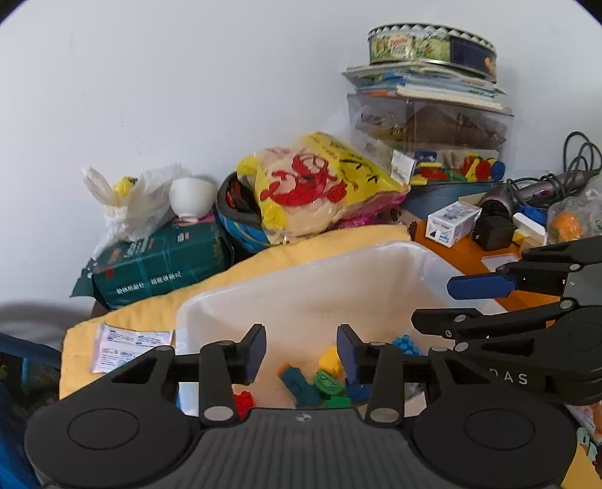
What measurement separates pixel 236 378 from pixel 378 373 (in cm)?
5.2

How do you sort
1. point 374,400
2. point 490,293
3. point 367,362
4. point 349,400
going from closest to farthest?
point 374,400 < point 367,362 < point 490,293 < point 349,400

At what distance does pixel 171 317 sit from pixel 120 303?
0.152 metres

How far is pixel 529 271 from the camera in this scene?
5.29 inches

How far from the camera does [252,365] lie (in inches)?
4.16

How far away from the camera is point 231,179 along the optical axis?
54.3cm

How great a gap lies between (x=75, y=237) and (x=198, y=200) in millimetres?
363

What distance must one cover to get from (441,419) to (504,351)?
0.231 ft

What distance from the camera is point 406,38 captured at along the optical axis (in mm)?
308

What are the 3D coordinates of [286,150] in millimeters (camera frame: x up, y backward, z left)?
(209, -472, 25)

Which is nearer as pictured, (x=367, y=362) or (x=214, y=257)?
(x=367, y=362)

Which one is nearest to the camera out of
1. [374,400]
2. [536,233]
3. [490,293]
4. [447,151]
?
[374,400]

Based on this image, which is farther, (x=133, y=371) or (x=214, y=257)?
(x=214, y=257)

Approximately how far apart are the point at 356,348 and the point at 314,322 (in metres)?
0.212

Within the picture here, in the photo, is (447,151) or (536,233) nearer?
(536,233)

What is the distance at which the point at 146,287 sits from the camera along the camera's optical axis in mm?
451

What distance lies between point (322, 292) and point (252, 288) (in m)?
0.076

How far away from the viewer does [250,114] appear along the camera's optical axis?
533 millimetres

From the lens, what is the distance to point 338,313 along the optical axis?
32.2cm

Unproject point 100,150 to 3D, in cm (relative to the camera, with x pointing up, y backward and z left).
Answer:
(25.0, -44.9, 42.8)

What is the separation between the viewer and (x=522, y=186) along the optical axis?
0.400 metres

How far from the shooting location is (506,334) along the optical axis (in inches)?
4.17

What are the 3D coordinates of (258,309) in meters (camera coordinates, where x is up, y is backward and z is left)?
(-0.042, -0.281, 0.042)
